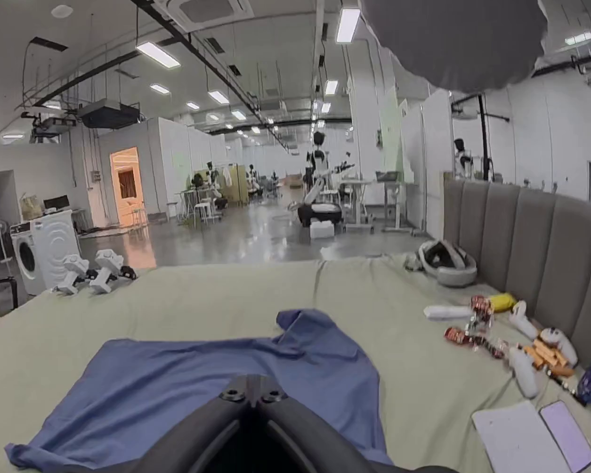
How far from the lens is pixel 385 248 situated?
121.91 inches

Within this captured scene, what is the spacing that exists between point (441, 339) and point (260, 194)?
6.987 meters

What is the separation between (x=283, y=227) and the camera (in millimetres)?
4693

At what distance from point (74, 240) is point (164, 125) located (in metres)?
5.613

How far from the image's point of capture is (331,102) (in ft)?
23.808

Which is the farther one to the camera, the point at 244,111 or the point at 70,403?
the point at 244,111

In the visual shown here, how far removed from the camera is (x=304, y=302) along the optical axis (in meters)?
0.794

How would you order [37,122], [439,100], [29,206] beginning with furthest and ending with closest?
[37,122] → [439,100] → [29,206]

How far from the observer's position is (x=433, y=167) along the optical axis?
3027 mm

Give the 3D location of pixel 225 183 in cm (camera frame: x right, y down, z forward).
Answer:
(-189.3, -151.3, 719.4)

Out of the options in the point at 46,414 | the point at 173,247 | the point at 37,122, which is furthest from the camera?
the point at 37,122

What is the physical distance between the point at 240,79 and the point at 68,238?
7280mm

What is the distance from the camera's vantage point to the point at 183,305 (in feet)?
2.599

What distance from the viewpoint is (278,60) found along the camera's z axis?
702.6 cm

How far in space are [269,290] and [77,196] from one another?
8.168 m

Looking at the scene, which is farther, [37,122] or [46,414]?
[37,122]

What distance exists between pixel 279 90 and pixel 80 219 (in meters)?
7.097

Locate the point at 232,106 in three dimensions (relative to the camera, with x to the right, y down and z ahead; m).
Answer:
(-1.746, -3.952, 7.347)

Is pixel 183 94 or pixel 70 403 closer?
pixel 70 403

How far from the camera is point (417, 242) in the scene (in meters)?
3.266

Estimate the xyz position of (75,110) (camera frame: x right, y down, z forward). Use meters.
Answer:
(-5.724, -3.712, 5.101)

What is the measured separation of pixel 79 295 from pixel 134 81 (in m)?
7.893

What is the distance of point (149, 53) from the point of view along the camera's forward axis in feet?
11.468
